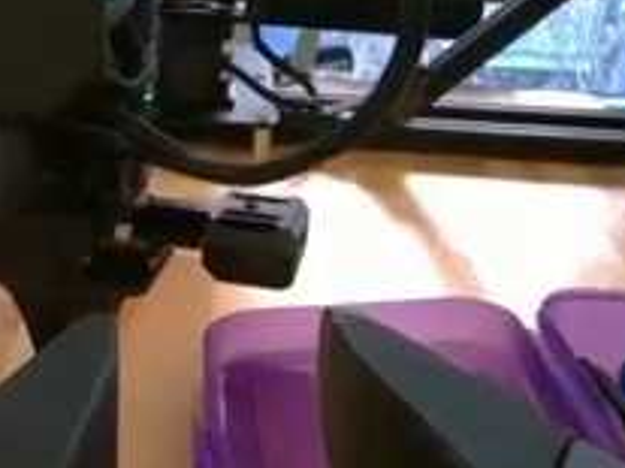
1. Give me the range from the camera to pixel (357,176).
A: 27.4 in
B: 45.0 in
A
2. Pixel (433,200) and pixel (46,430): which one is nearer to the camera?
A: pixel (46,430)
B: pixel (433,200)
A
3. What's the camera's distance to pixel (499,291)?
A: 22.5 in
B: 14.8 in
A
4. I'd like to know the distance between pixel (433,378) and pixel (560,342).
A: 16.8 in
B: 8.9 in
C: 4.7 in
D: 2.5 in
A
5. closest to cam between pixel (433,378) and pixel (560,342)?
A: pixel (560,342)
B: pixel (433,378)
B
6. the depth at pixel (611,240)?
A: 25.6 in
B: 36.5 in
A
